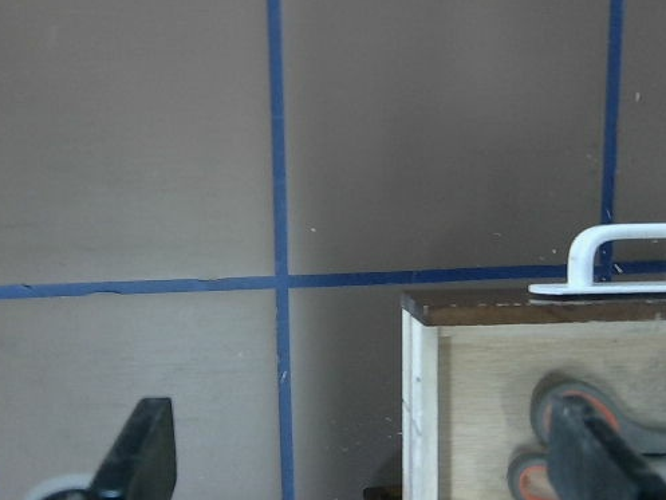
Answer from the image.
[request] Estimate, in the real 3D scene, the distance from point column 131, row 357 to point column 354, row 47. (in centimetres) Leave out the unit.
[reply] 27.9
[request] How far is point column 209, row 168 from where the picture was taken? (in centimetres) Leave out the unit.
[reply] 45.0
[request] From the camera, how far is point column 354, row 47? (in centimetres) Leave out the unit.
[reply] 44.3
